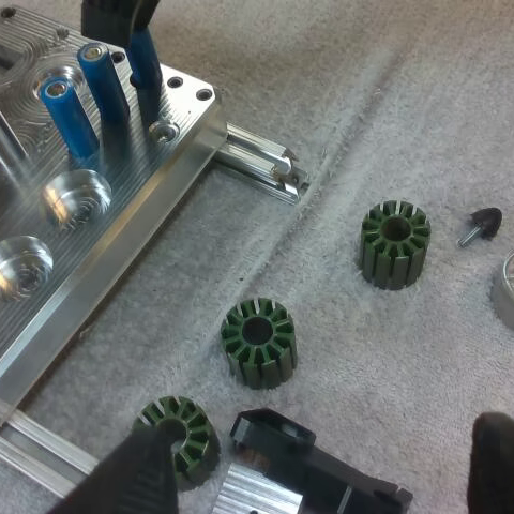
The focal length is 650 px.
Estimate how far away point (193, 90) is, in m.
0.388
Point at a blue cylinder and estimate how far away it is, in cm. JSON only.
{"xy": [59, 96], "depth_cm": 33.4}
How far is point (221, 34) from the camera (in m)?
0.491
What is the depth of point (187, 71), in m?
0.474
